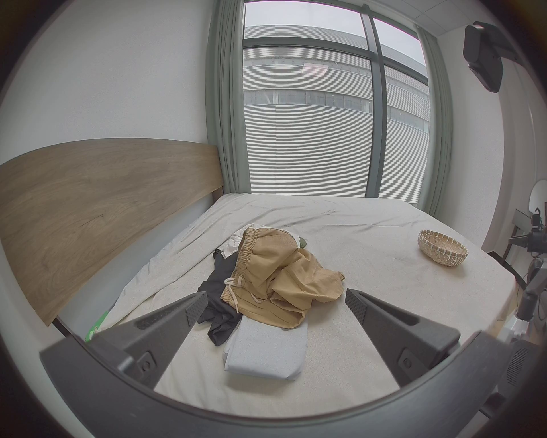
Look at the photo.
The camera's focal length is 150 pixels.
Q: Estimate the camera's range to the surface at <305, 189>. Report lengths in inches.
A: 60 inches.
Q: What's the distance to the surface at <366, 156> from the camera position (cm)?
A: 137 centimetres.
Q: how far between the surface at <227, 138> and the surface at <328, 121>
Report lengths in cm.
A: 99 centimetres.
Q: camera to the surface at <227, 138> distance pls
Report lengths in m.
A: 1.19 metres.
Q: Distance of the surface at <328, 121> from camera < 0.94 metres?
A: No.
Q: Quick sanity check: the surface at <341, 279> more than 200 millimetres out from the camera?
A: Yes.
